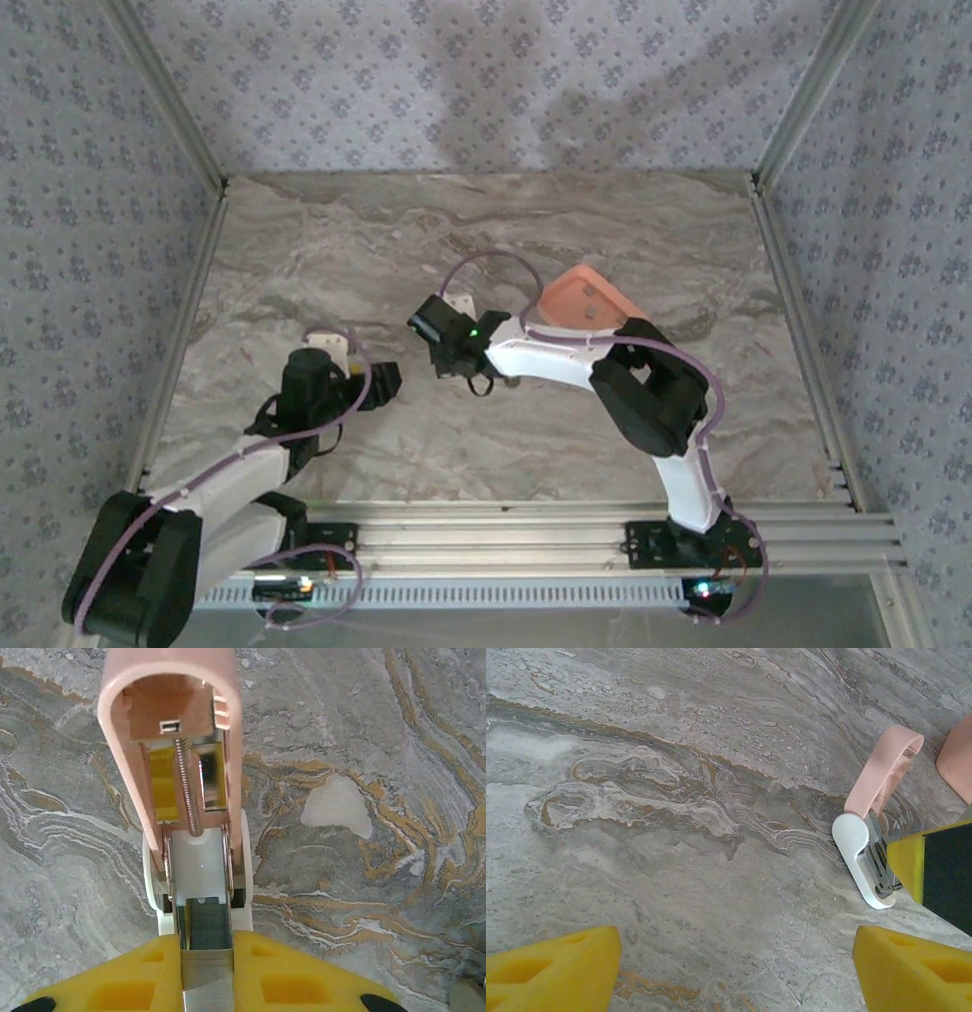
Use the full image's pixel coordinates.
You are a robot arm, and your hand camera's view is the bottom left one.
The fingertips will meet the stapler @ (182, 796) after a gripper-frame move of 0.6cm to the left, 3.7cm up and 0.9cm forward.
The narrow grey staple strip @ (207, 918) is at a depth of 9.8cm.
